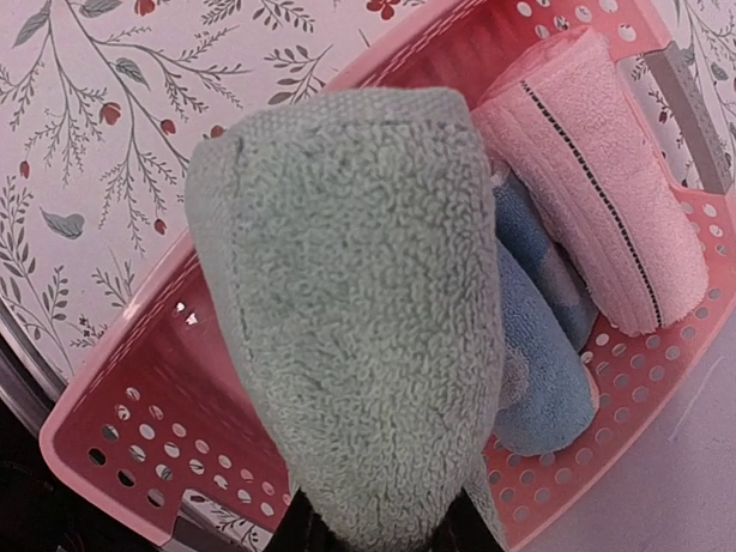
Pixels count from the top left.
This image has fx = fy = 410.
depth of the surface at (70,189)
I need it in mm. A rough figure will do. Say it as you would aloud. one hundred sixty millimetres
What's the camera's distance to the surface at (421,419), in mm? A rough figure will do. Say it as you would aloud. sixty-three millimetres
I need to know which of the surface at (299,150) and the surface at (167,235) is farther from the camera. the surface at (167,235)
The surface at (336,387) or the surface at (83,279): which one is farther away from the camera? the surface at (83,279)
What's the z-distance of the surface at (189,425) from the camera, in mm? A rough figure will do. Say it as you would aloud. one hundred eighty-six millimetres
